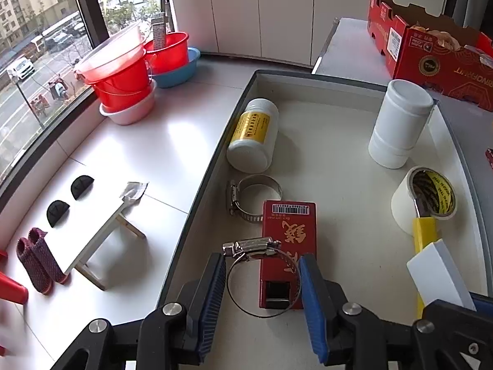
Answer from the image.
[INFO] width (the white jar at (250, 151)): 3.2 centimetres
